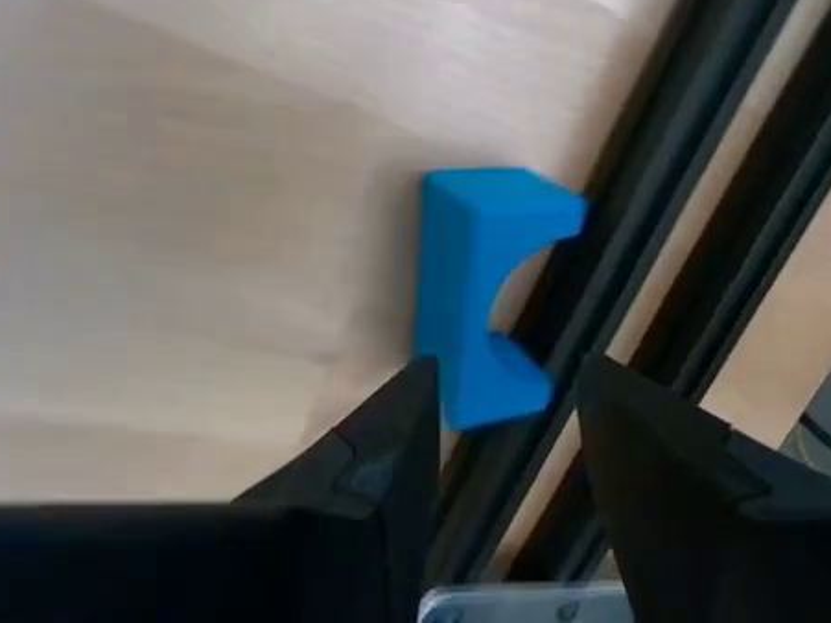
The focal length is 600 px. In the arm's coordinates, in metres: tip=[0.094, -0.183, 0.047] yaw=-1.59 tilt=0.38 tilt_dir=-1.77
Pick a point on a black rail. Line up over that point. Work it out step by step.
Black rail: at (638, 212)
Where the gripper would land: (400, 264)
Error right in the picture ≈ 0.068 m
Error up in the picture ≈ 0.011 m
Picture right, in the arm's axes = (cos(yaw), sin(yaw)) = (cos(-1.59), sin(-1.59)) = (-0.019, -1.000)
Picture up, in the arm's axes = (-sin(yaw), cos(yaw)) = (1.000, -0.019)
Move = error right · picture right + error up · picture up = 0.068 · (-0.019, -1.000) + 0.011 · (1.000, -0.019) = (0.010, -0.068) m
New position = tip + move = (0.094, -0.183) + (0.010, -0.068) = (0.104, -0.251) m
Distance to move = √(0.010² + (-0.068)²) = 0.069 m
Already lined up (within 0.02 m)? 0.069 ≥ 0.02, so no
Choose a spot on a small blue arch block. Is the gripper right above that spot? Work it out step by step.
Small blue arch block: at (487, 292)
Where the gripper would land: (400, 264)
Error right in the picture ≈ 0.014 m
Error up in the picture ≈ 0.000 m
Picture right, in the arm's axes = (cos(yaw), sin(yaw)) = (cos(-1.59), sin(-1.59)) = (-0.019, -1.000)
Picture up, in the arm's axes = (-sin(yaw), cos(yaw)) = (1.000, -0.019)
Move = error right · picture right + error up · picture up = 0.014 · (-0.019, -1.000) + 0.000 · (1.000, -0.019) = (0.000, -0.014) m
New position = tip + move = (0.094, -0.183) + (0.000, -0.014) = (0.094, -0.197) m
Distance to move = √(0.000² + (-0.014)²) = 0.014 m
Lined up (within 0.02 m)? 0.014 < 0.02, so yes
